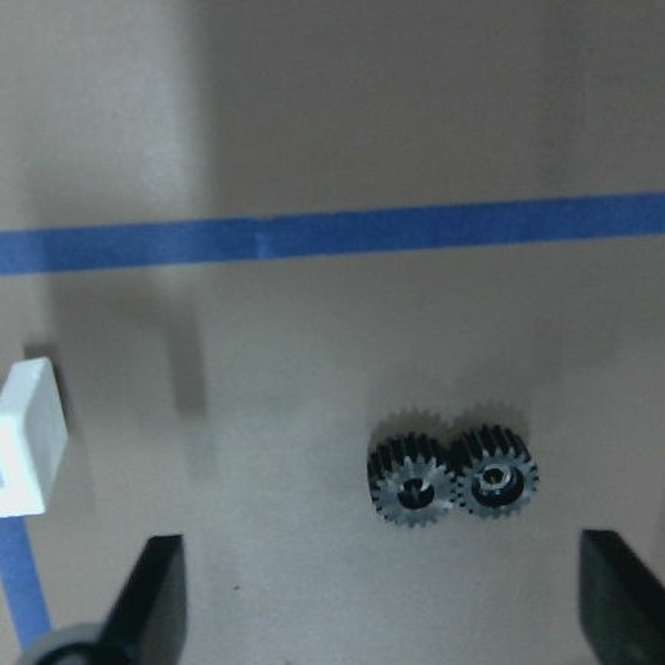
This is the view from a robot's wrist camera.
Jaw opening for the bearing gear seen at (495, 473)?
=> ~20 mm
